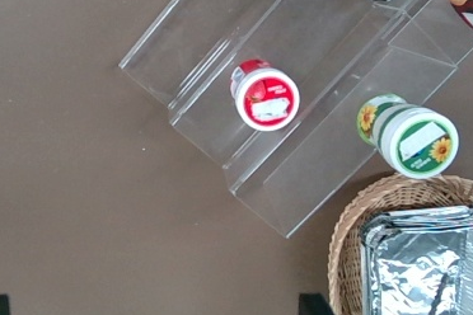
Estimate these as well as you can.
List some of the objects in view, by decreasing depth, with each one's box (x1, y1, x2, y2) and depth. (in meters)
1. white jar with red lid: [230, 58, 300, 131]; 0.392 m
2. white sunflower label container: [357, 94, 459, 179]; 0.380 m

